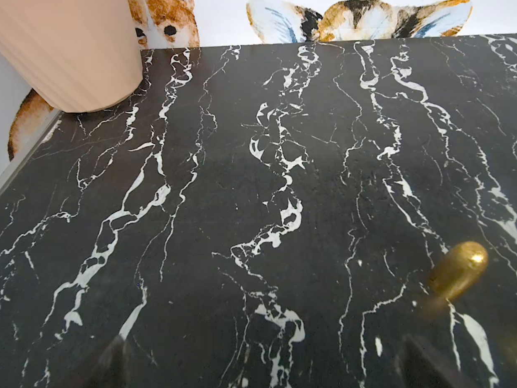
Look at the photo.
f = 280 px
Input: Give the horizontal offset in the image from the fingertips to the gold cap @ 447,287. Use centimetres.
Output: About 10.2 centimetres to the right.
Input: How far away along the pointing direction is the gold cap @ 447,287 from the gripper fingertips in centimetres?
Output: It's 5.7 centimetres.
